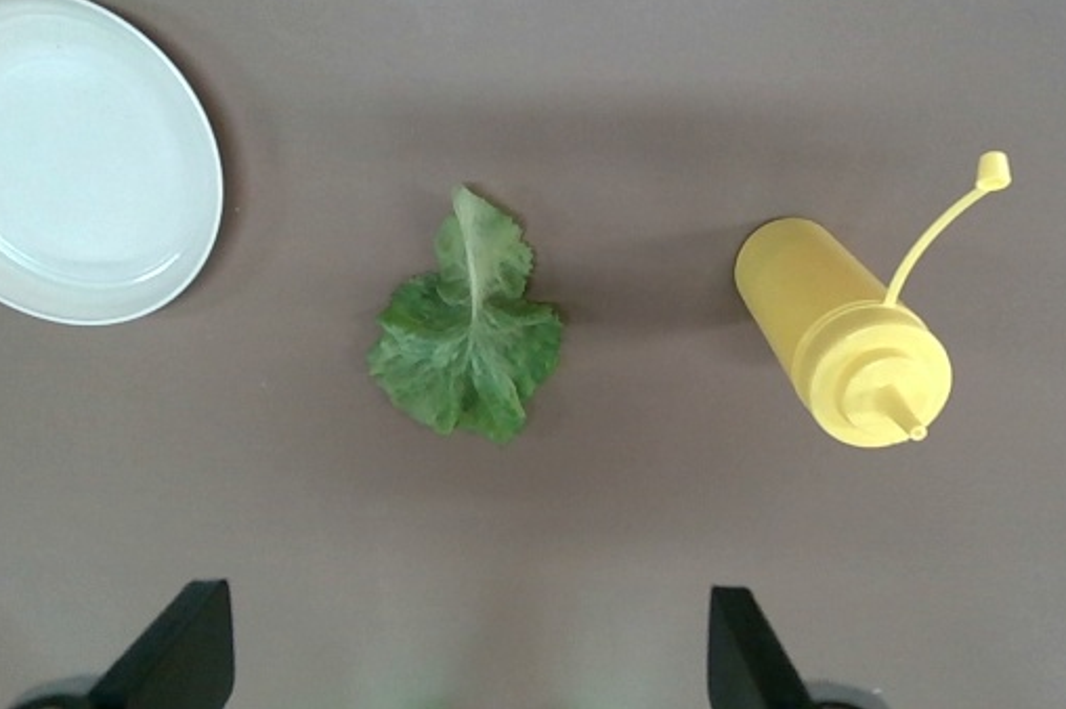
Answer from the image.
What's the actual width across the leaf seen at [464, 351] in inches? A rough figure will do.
4 inches
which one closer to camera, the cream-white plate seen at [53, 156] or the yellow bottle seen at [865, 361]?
the yellow bottle
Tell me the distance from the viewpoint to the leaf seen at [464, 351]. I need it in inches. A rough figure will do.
20 inches
